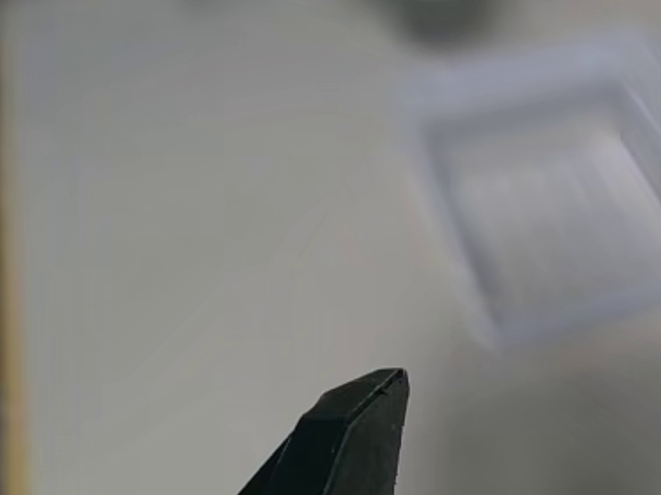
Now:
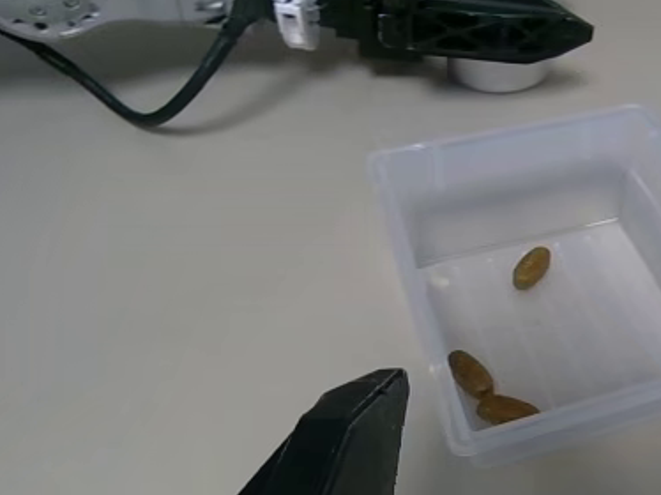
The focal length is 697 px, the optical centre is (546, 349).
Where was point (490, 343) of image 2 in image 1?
[505, 249]
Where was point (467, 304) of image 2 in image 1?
[483, 215]
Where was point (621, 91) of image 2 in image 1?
[618, 3]
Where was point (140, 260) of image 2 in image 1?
[185, 184]
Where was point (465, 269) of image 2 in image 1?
[479, 182]
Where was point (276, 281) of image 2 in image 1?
[310, 199]
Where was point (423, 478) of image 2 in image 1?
[453, 365]
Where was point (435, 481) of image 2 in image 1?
[464, 368]
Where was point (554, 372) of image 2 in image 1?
[562, 272]
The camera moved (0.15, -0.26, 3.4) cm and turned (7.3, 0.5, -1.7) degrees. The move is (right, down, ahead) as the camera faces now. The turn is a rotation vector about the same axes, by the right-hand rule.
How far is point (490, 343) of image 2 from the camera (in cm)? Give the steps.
Match in image 1: (505, 249)
Lens distortion: small
Corrected for the turn = (505, 249) rotated by (-7.3, -0.5, 1.7) degrees = (501, 337)
Parallax in x = 501 - 490 = 11 px
Pixels from centre = 501 - 546 = -45 px
Depth = (focal length · move right - pixels from centre · move ahead) / parallax = (697 · 0.15 - (-45) · 3.4) / 11 = (104.55 - (-153)) / 11 = 257.55 / 11 = 23.4 cm
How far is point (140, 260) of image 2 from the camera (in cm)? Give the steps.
Match in image 1: (185, 184)
Lens distortion: small
Corrected for the turn = (185, 184) rotated by (-7.3, -0.5, 1.7) degrees = (189, 265)
Parallax in x = 189 - 140 = 49 px
Pixels from centre = 189 - 546 = -357 px
Depth = (focal length · move right - pixels from centre · move ahead) / parallax = (697 · 0.15 - (-357) · 3.4) / 49 = (104.55 - (-1213.8)) / 49 = 1318.35 / 49 = 26.9 cm
